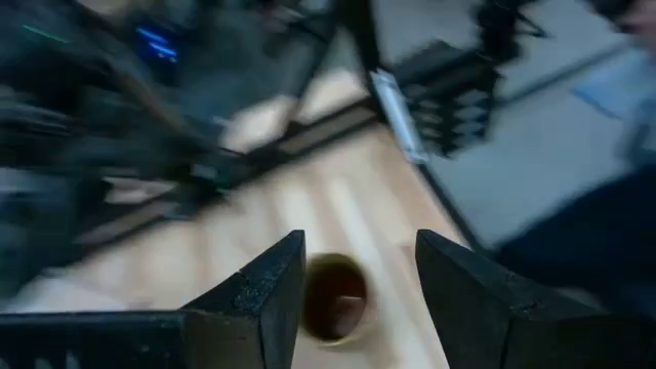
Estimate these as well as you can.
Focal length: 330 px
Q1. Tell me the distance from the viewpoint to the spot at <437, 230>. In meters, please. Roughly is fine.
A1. 0.43

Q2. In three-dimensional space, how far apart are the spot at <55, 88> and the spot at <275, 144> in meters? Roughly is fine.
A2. 0.32

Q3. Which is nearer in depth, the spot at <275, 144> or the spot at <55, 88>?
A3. spot at <55, 88>

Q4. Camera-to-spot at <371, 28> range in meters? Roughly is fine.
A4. 0.47

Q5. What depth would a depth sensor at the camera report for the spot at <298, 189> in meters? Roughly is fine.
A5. 0.53

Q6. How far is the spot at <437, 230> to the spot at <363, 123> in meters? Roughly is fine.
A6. 0.22

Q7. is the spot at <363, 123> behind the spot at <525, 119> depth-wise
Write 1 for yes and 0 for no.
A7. 0

